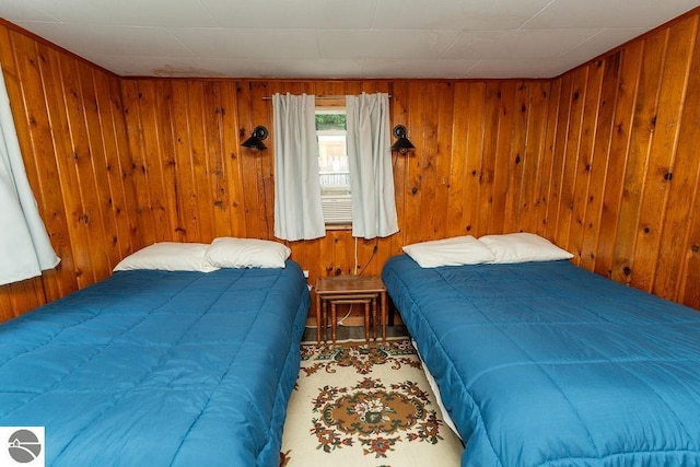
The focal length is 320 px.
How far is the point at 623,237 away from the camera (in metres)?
2.08

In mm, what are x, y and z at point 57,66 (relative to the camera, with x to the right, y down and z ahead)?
(-1792, -1025, 1963)

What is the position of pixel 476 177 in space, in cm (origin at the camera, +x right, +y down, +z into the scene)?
(112, -50, 285)

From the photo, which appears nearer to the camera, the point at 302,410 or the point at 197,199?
the point at 302,410

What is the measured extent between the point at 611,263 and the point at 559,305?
84cm

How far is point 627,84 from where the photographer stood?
203cm

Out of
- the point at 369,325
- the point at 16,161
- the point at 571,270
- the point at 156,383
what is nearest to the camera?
the point at 156,383

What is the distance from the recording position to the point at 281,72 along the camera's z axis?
243 cm

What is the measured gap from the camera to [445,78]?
2.64m

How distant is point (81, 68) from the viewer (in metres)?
2.15

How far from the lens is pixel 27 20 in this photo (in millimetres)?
1614

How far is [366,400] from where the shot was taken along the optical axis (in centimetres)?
189

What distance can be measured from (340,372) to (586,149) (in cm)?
242

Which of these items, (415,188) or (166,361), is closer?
(166,361)

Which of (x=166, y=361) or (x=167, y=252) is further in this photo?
(x=167, y=252)

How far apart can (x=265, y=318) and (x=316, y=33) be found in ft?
5.18

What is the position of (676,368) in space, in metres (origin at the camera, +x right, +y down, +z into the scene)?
(1.16, 0.48, 1.14)

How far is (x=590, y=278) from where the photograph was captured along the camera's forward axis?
83.6 inches

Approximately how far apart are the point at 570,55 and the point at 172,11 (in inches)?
96.3

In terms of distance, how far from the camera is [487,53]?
2.12m

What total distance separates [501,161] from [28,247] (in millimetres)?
3265

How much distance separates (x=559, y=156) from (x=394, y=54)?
165cm

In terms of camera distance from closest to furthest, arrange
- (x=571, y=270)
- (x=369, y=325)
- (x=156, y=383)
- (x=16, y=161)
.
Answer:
(x=156, y=383)
(x=16, y=161)
(x=571, y=270)
(x=369, y=325)
